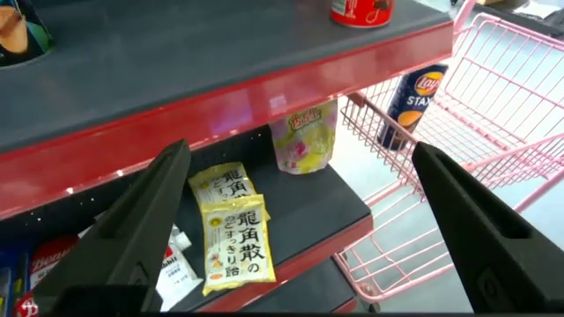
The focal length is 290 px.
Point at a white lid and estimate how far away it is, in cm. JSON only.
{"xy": [182, 241], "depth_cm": 56.3}
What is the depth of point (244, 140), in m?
0.709
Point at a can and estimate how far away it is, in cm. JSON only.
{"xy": [359, 13], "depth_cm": 29.8}
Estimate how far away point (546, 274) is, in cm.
6.9
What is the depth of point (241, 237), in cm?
57.1
